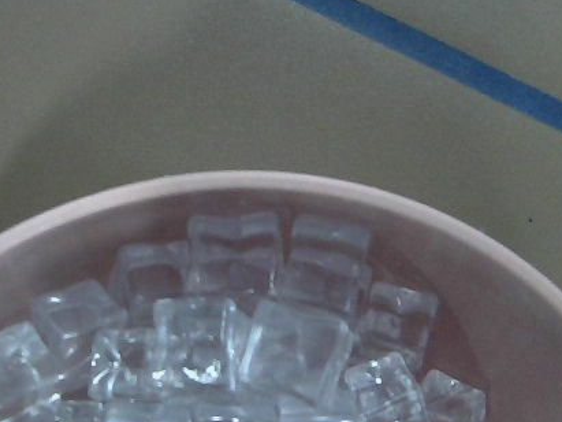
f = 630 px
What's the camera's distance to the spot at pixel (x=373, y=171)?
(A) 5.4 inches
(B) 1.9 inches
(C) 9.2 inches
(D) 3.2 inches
C
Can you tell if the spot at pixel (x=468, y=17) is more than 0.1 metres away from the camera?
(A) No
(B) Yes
B
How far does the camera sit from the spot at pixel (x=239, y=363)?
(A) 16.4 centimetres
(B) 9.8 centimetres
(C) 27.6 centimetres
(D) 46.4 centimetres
A
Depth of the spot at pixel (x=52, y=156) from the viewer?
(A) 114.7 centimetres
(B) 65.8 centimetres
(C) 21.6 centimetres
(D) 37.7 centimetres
C
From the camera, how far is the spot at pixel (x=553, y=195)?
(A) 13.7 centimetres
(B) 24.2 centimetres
B
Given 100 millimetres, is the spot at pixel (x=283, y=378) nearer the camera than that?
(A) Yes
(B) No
B
